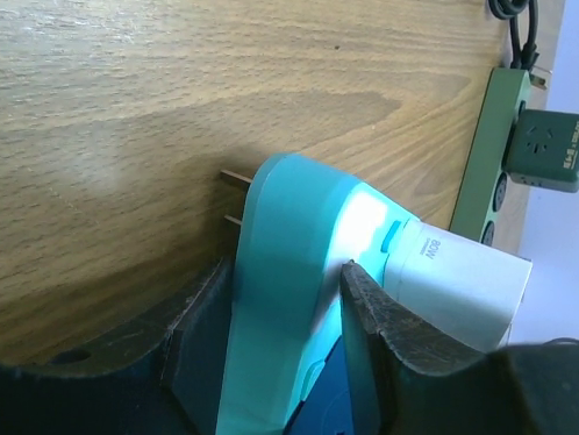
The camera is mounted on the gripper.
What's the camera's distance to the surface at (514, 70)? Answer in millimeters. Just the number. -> 395
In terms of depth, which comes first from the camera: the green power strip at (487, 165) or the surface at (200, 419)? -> surface at (200, 419)
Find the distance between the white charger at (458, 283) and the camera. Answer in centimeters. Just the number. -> 18.5
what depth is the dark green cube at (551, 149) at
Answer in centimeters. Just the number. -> 36.3
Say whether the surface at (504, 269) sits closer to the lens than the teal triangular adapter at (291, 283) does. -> No
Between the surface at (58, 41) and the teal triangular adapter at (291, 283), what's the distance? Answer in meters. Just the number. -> 0.087
